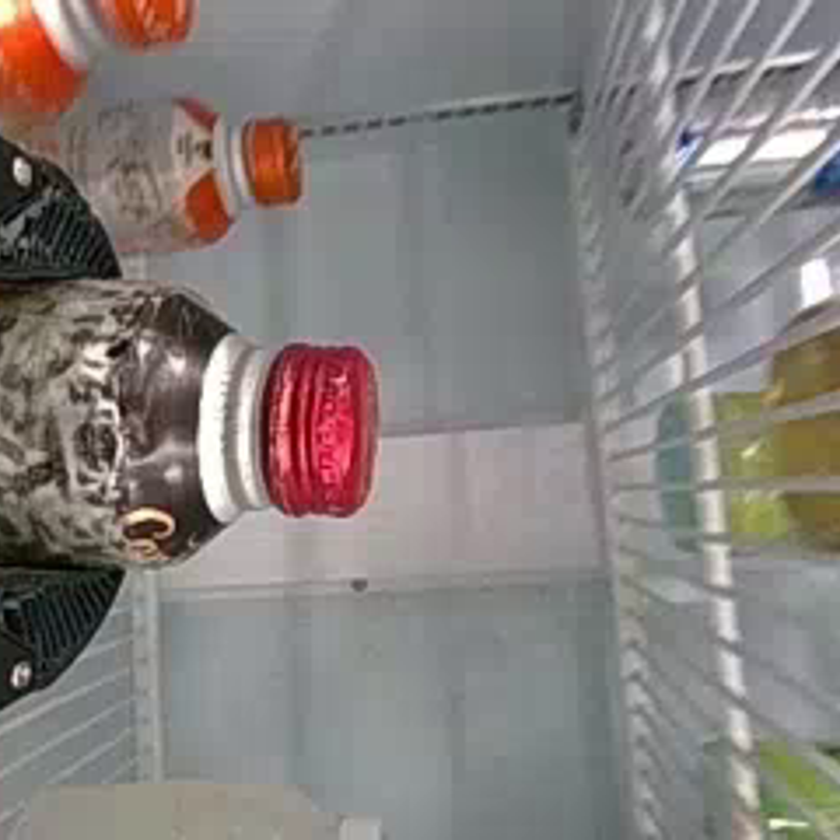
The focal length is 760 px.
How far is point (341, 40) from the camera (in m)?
0.381
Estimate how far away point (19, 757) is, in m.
0.350
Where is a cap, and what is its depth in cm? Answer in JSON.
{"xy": [274, 148], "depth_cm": 32.6}
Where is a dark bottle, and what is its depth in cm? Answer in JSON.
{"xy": [50, 425], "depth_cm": 13.8}
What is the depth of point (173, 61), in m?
0.389
